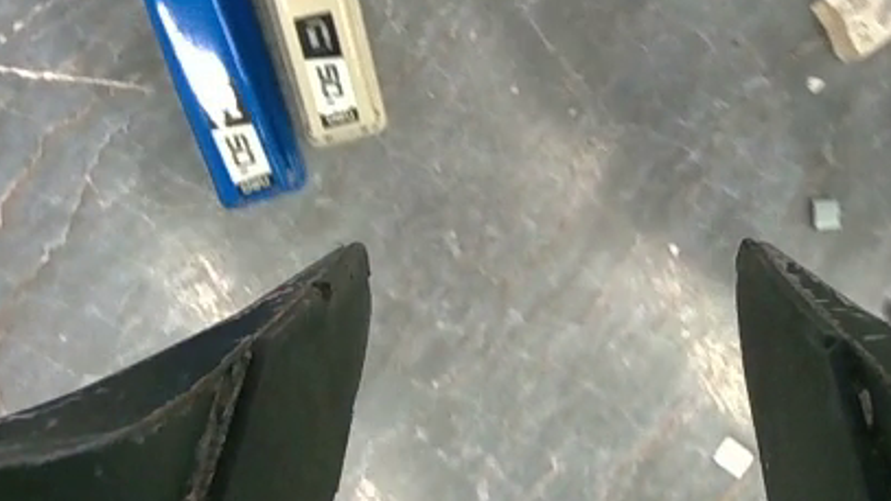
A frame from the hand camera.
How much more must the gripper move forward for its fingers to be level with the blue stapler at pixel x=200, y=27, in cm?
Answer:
13.3 cm
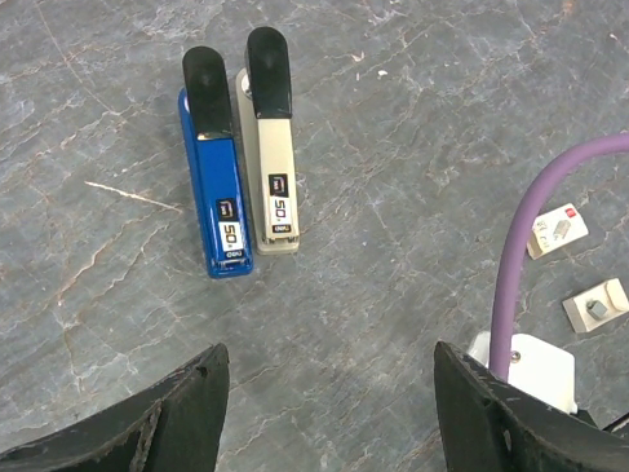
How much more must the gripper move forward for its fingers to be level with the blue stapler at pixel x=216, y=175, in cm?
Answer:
19.4 cm
